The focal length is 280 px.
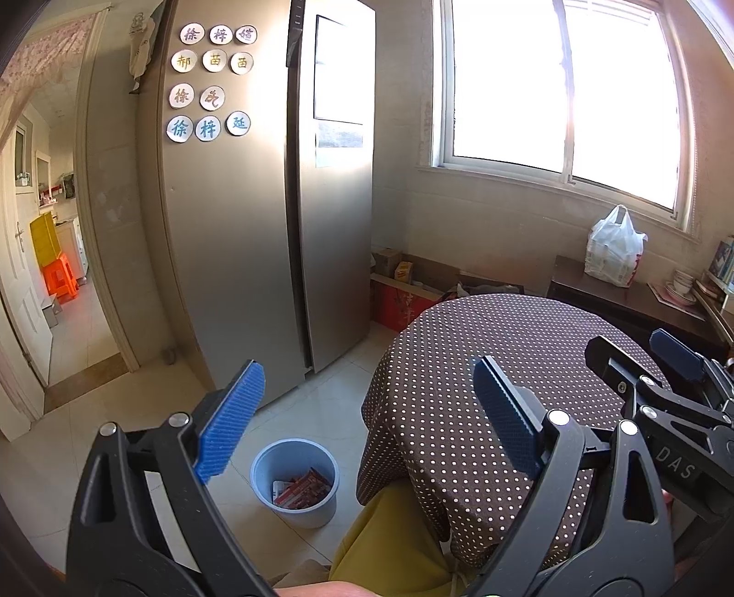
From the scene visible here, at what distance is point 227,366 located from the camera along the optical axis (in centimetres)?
90.3

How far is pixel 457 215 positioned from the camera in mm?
1462

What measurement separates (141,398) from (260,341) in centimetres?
82.6

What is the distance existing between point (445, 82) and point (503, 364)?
1.577 meters

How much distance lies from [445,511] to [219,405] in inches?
11.03

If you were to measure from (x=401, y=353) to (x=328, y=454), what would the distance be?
467 mm

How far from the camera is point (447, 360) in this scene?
1.375 feet

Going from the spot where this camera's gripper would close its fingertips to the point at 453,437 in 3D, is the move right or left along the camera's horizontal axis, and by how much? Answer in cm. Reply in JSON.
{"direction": "right", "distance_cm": 9.9}

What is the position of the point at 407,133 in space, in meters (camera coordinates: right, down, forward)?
(0.217, -0.855, 1.453)

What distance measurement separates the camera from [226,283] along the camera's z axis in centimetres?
82.5

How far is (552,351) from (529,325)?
87 millimetres

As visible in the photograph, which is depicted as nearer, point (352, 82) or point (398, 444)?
point (398, 444)

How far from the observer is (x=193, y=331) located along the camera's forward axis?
0.769 meters

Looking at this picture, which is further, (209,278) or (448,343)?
(209,278)

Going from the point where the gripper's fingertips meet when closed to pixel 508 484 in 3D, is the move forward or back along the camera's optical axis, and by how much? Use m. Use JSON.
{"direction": "forward", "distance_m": 0.089}

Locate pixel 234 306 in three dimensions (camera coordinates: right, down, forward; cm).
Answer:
(-45.4, 7.6, 87.1)

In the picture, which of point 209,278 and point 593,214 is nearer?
point 209,278

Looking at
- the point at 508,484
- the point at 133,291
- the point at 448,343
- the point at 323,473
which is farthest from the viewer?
the point at 133,291

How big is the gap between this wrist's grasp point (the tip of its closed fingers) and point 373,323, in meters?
1.632

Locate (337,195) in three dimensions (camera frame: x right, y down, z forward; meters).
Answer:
(-0.129, -0.356, 1.106)

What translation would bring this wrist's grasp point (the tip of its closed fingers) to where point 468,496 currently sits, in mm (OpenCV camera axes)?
(101, 183, 84)

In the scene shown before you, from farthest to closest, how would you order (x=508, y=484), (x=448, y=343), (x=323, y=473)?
(x=323, y=473)
(x=448, y=343)
(x=508, y=484)

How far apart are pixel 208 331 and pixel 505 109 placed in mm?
1714

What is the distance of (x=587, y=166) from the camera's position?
1016 mm

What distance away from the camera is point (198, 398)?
3.567 feet

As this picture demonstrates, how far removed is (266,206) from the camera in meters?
0.859

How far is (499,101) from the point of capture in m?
1.186
